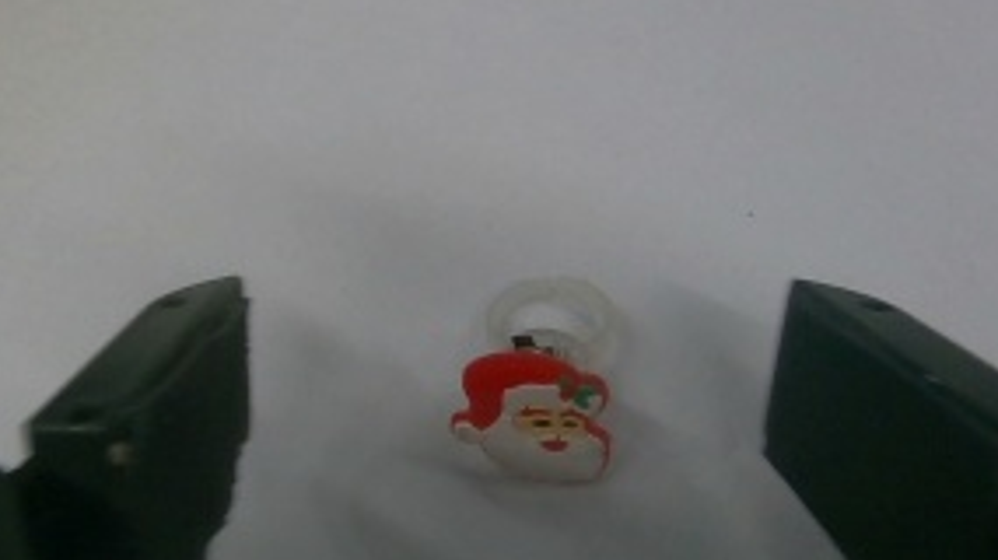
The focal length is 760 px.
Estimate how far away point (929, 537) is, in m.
0.070
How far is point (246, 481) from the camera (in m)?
0.120
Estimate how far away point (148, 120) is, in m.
0.156
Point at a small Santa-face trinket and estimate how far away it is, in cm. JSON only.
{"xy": [534, 393], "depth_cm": 10.3}
